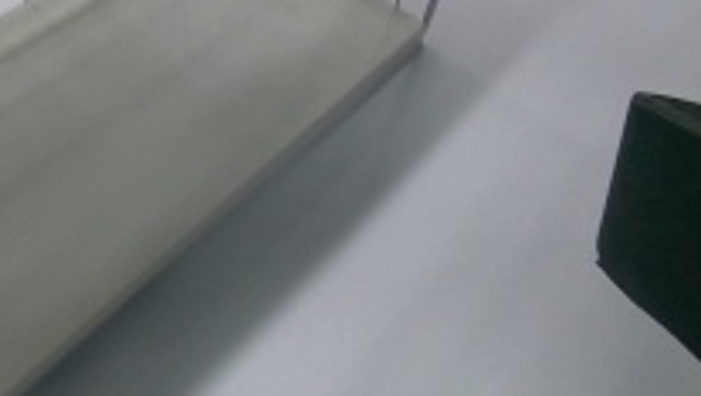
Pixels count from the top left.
Guess how far the spot at pixel [675, 140] is from the lens.
Answer: about 0.076m
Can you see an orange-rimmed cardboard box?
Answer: no
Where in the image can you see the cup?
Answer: This photo doesn't show any cup.
I want to know how far the spot at pixel [614, 326] is from the camera.
Answer: about 0.318m
distance camera the pale wooden board at [137, 99]
Answer: about 0.318m
